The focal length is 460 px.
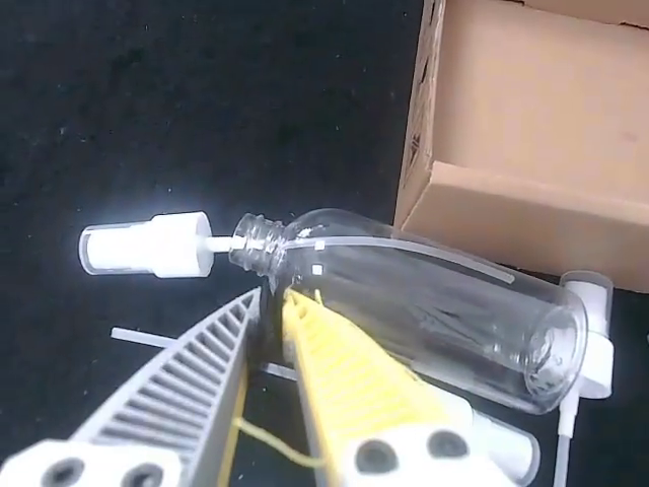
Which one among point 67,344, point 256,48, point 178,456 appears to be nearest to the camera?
point 178,456

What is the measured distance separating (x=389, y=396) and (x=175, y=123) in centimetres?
17.5

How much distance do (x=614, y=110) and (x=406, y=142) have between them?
0.111 meters

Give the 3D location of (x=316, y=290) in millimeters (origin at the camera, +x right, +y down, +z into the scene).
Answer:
(1, 17, 149)

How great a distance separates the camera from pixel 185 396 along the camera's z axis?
0.299ft

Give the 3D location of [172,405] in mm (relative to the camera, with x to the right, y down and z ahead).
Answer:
(-27, 32, 88)

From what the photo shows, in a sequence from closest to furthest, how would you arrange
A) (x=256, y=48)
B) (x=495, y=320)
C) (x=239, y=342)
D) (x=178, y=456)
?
(x=178, y=456)
(x=239, y=342)
(x=495, y=320)
(x=256, y=48)

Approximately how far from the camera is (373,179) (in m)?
0.205

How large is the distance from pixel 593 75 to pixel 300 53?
0.152m

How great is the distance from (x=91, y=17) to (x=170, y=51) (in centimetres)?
5.0

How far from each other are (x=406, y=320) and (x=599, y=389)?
0.233 ft

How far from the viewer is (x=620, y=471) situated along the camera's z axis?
158mm

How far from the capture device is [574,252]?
163mm

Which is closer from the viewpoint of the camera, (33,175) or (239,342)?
(239,342)

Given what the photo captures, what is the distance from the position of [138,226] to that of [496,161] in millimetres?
157

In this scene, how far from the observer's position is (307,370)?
102 millimetres

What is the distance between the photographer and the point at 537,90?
0.233 m

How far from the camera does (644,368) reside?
17.3 centimetres

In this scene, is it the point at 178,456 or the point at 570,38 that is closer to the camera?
the point at 178,456

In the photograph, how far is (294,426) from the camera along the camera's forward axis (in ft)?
0.526

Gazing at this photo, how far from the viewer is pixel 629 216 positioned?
0.453 feet

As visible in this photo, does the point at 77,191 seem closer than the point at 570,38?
Yes

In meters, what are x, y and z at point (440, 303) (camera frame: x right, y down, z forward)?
(0.040, 0.021, 0.147)
